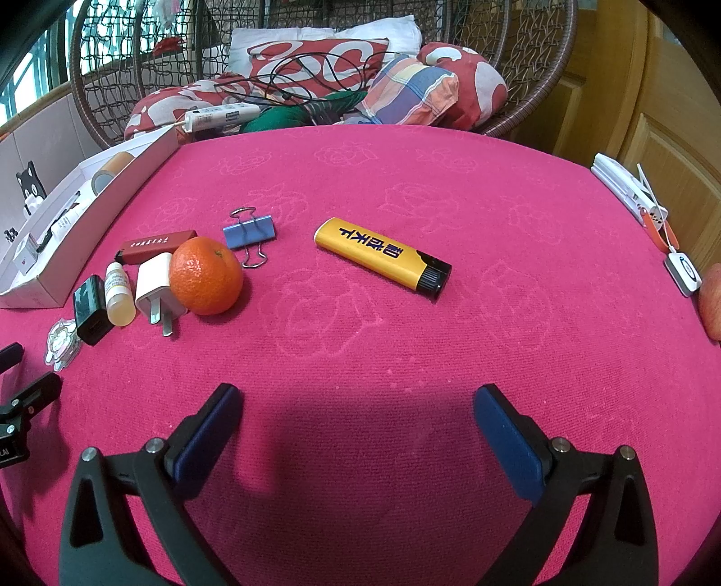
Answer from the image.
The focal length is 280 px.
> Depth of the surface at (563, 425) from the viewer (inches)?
It's about 3.9 inches away.
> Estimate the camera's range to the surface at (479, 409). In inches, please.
About 4.0 inches.
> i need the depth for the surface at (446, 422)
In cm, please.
Close to 10.5 centimetres.
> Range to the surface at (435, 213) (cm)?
Somewhere near 19.0 centimetres.
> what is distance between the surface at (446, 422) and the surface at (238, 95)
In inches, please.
Straight line: 27.8 inches.
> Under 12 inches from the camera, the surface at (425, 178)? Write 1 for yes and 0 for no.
1
